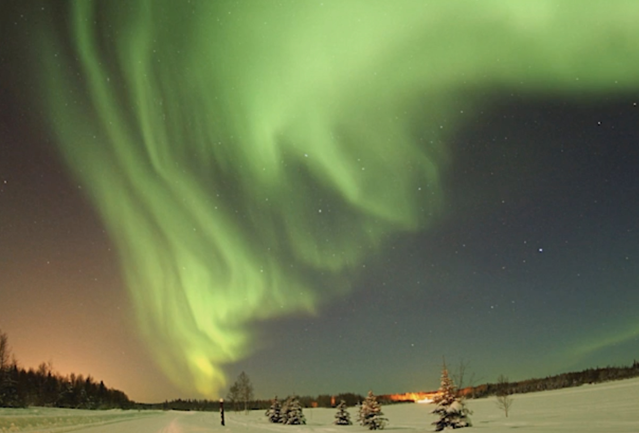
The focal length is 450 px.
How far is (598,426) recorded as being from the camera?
2218cm

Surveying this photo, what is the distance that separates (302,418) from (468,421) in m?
24.6

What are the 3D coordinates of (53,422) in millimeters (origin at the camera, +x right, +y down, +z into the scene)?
(-25377, 19711, 43213)

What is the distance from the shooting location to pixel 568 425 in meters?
24.2

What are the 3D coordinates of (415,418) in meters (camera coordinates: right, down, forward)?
(11.00, 23.17, 51.47)

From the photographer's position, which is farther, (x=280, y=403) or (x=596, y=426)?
(x=280, y=403)

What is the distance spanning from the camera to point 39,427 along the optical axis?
122ft

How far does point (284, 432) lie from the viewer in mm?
28705

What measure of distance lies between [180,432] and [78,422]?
2397cm

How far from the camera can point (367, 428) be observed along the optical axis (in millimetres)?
35257

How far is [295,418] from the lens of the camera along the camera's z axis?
48.0m

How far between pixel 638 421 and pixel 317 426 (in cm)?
2626

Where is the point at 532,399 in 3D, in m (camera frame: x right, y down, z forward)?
(33.87, 29.22, 71.57)

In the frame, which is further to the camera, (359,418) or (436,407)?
(359,418)

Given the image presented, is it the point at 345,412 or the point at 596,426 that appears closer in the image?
the point at 596,426

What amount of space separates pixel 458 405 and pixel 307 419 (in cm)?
4498

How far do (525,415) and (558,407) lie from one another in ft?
32.3

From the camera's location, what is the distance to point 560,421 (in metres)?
28.4

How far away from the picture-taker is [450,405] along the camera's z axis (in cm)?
2821

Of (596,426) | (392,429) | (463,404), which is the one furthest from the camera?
(392,429)

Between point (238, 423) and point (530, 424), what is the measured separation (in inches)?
1256

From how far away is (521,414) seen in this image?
41.4 m

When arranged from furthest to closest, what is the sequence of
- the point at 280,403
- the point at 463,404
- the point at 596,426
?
1. the point at 280,403
2. the point at 463,404
3. the point at 596,426
